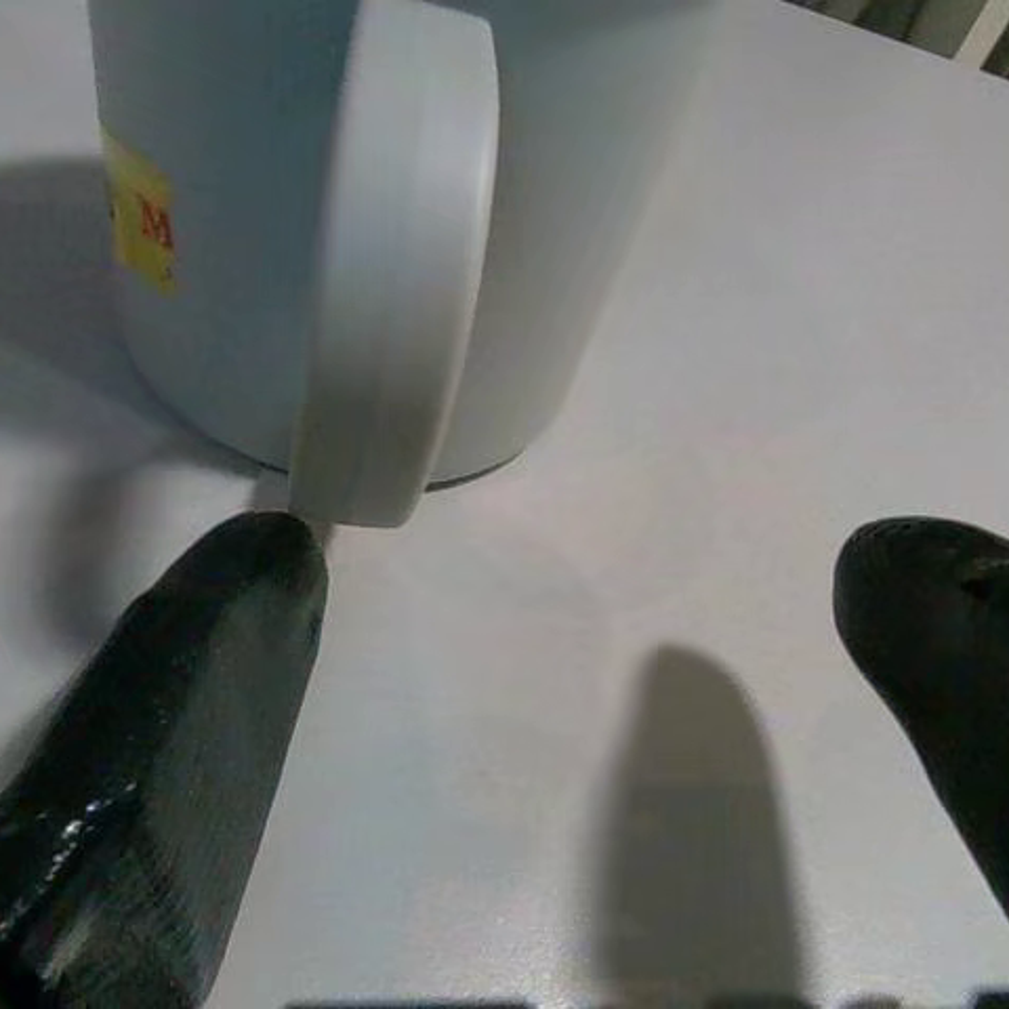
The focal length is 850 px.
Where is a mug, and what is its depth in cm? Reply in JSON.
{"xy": [381, 198], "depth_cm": 6.6}
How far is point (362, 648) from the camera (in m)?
0.115
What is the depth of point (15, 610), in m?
0.103
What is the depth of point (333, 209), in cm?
6.6
